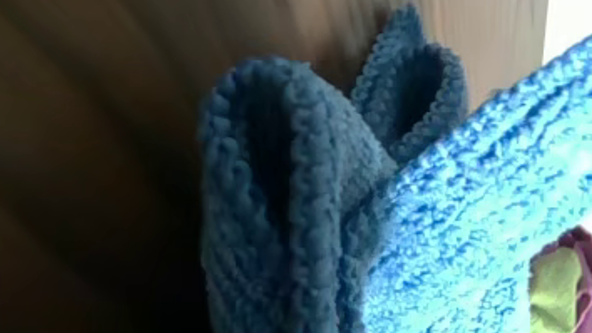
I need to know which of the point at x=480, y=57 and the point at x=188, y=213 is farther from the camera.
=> The point at x=480, y=57.
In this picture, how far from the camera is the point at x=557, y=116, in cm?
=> ~8.5 cm.
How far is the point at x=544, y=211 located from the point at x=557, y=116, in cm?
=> ~1.7 cm.
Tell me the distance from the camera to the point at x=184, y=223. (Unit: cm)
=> ~7.2 cm.
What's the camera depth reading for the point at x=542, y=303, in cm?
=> ~51.5 cm.
